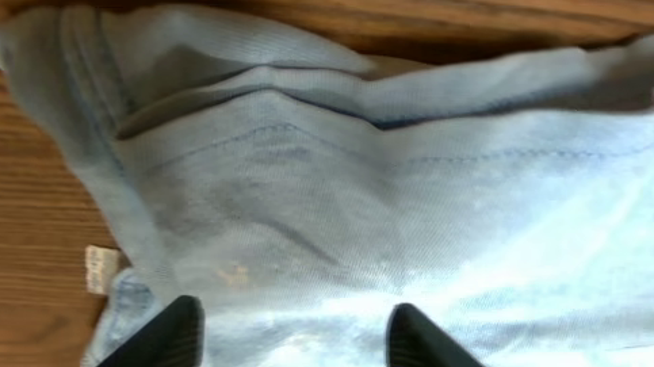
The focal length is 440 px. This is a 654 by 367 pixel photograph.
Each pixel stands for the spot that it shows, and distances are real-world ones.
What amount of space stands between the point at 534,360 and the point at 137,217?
173mm

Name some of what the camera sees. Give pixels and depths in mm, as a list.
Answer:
- rumpled shirt (378, 190): 129 mm

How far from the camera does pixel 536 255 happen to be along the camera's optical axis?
15.1cm

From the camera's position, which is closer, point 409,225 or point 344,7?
point 344,7

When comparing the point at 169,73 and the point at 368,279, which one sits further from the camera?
the point at 368,279

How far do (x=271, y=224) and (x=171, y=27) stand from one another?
62mm

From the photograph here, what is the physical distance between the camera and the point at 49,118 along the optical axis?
0.363 ft

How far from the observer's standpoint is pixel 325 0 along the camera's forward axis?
10.3 cm

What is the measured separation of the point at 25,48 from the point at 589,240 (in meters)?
0.17

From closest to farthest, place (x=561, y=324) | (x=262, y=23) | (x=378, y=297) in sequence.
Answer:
1. (x=262, y=23)
2. (x=378, y=297)
3. (x=561, y=324)

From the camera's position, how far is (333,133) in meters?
0.12

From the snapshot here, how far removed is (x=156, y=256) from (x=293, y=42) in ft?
0.27

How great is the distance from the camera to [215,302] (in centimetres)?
15.3

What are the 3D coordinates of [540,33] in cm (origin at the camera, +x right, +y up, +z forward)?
(5.3, 3.8, 11.2)

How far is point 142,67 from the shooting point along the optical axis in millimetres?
102

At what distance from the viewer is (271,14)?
10.4 centimetres

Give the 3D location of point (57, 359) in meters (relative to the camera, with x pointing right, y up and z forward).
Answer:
(-0.124, -0.081, 0.196)

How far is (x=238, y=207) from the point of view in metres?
0.13
